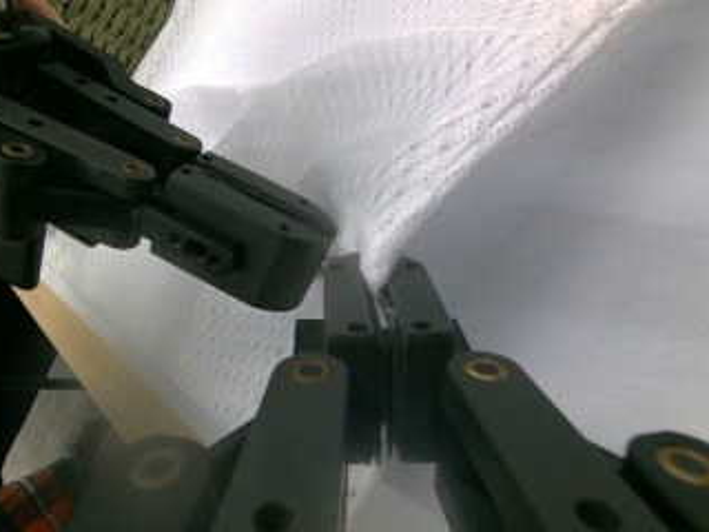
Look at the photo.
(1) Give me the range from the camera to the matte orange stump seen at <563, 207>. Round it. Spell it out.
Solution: not in the image
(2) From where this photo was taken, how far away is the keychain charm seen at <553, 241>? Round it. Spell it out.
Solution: no keychain charm in this image
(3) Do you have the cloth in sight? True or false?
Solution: true
